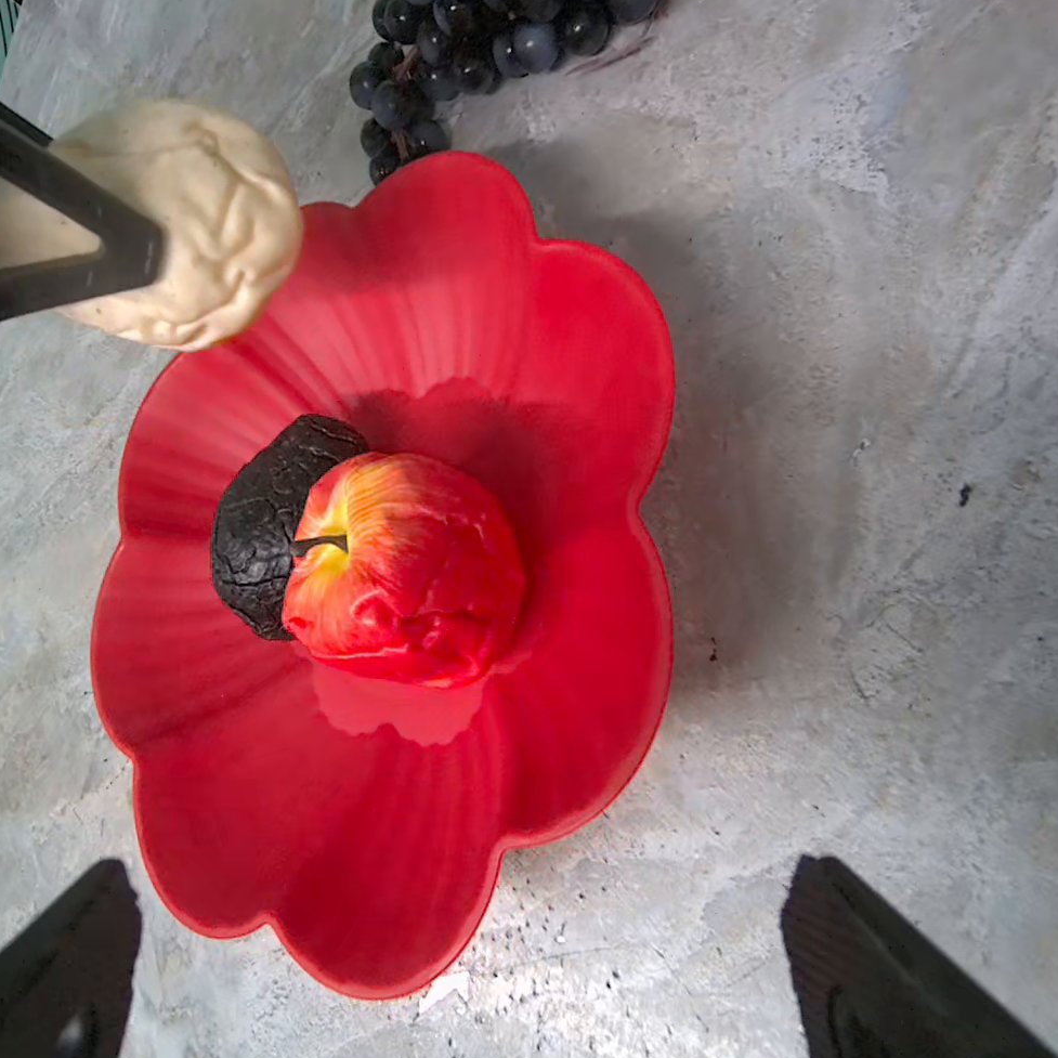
Question: I'm trying to figure out which is smaller in real life, the red apple or the red scalloped fruit bowl at pixel (338,800). Which is it?
Answer: red apple

Question: Does the red scalloped fruit bowl at pixel (338,800) need moving right or left to be centred horizontally in the frame?
Answer: right

Question: Relative to where the red scalloped fruit bowl at pixel (338,800) is in the frame, is the dark avocado up or down?
Answer: up

Question: Please state how far the red apple at pixel (403,592) has to travel left/right, up/down and forward/back, in directions relative to the camera, to get to the dark avocado at pixel (266,494). I need it in mm.
Answer: left: 54; up: 25; forward: 60

